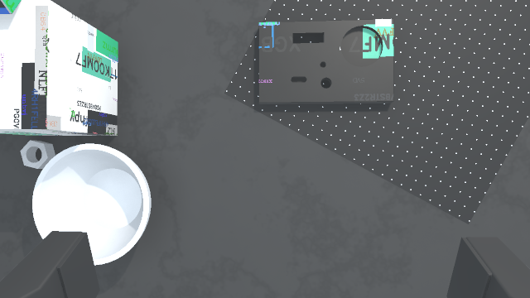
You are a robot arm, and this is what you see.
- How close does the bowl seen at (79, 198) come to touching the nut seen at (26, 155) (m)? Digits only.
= 0.030
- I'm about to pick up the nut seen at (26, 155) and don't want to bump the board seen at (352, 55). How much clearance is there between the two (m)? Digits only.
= 0.215
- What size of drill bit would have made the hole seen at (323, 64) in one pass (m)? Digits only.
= 0.006
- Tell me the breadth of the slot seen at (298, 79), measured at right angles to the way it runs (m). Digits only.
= 0.006
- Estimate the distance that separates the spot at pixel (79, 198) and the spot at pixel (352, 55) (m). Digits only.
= 0.300
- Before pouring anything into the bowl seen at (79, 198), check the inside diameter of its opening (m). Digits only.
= 0.097
